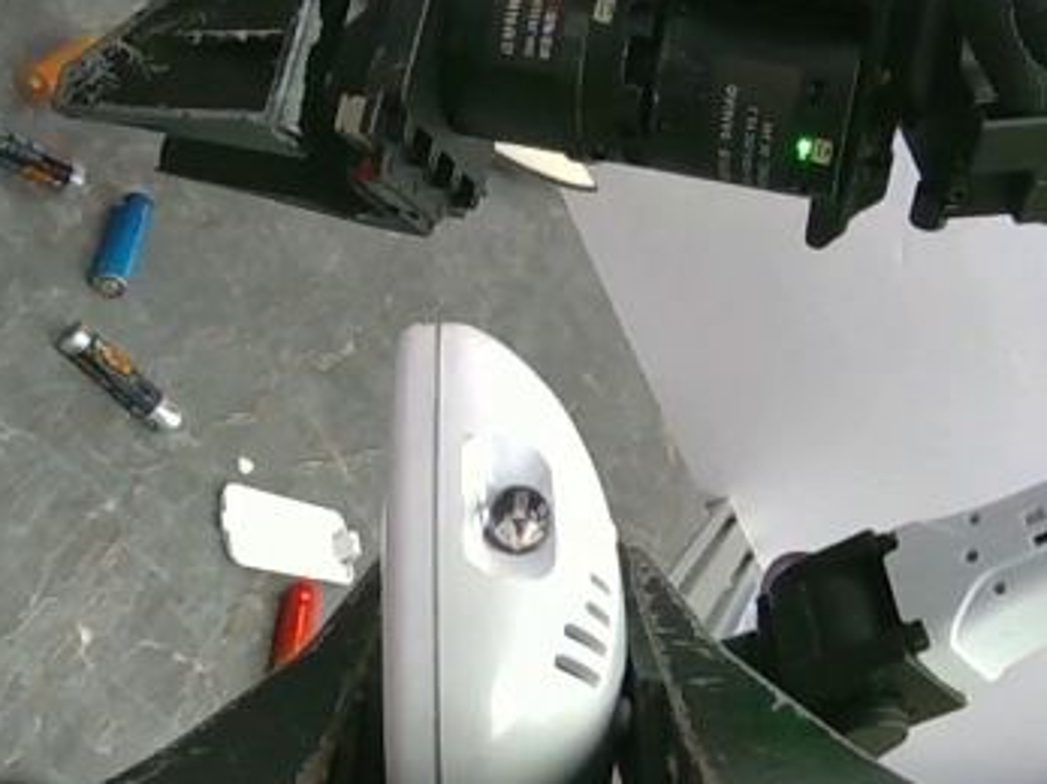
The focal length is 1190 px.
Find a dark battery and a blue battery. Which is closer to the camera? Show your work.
Dark battery: at (82, 348), depth ≈ 33.8 cm
Blue battery: at (131, 218), depth ≈ 37.7 cm
Compare the depths: 33.8 < 37.7
Closer to the camera: dark battery
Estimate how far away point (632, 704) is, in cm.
11.1
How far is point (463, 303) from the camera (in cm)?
60.0
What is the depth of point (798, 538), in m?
0.853
